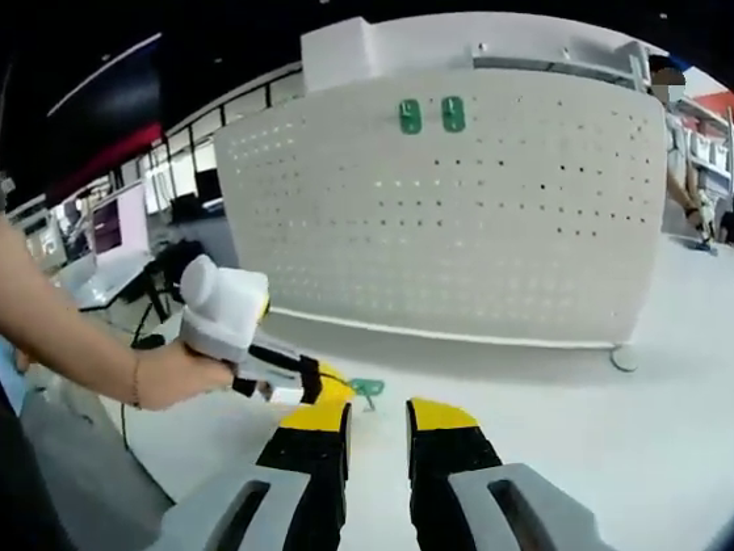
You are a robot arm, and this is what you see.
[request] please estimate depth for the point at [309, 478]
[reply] Roughly 5.2 cm.
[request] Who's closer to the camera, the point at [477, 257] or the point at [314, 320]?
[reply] The point at [477, 257].
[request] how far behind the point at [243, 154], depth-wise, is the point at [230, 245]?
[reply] Roughly 181.8 cm.
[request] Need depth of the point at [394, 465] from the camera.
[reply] Roughly 23.3 cm.
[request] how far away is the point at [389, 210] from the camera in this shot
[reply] Roughly 35.8 cm.
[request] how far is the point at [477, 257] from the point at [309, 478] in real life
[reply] Roughly 33.4 cm.
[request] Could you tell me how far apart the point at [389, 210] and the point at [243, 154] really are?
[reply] Roughly 27.3 cm.
